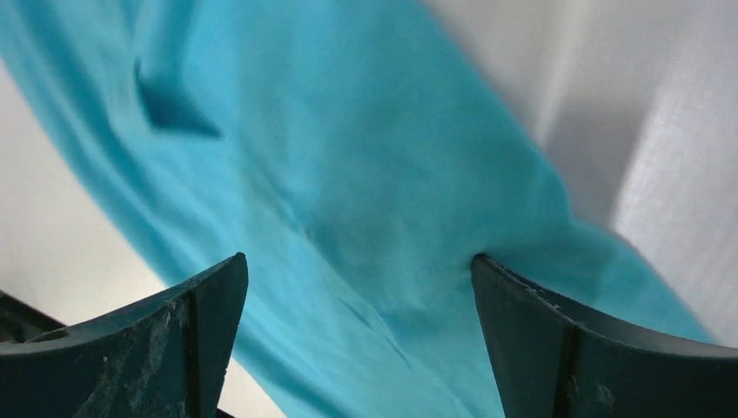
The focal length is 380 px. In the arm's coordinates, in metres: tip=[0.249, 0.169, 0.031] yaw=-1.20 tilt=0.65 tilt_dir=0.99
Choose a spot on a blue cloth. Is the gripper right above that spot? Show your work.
Blue cloth: at (285, 131)
Spot straight below the gripper: (375, 246)
Gap right in the picture ≈ -0.041 m
Gap up in the picture ≈ 0.047 m
Picture right, in the arm's axes = (cos(yaw), sin(yaw)) = (cos(-1.20), sin(-1.20)) = (0.362, -0.932)
Picture up, in the arm's axes = (-sin(yaw), cos(yaw)) = (0.932, 0.362)
Move = gap right × picture right + gap up × picture up = -0.041 × (0.362, -0.932) + 0.047 × (0.932, 0.362) = (0.029, 0.055) m
Target = tip + move = (0.249, 0.169) + (0.029, 0.055) = (0.278, 0.224) m
Length of the move = √(0.029² + 0.055²) = 0.062 m
Lined up (within 0.02 m)? 0.062 ≥ 0.02, so no
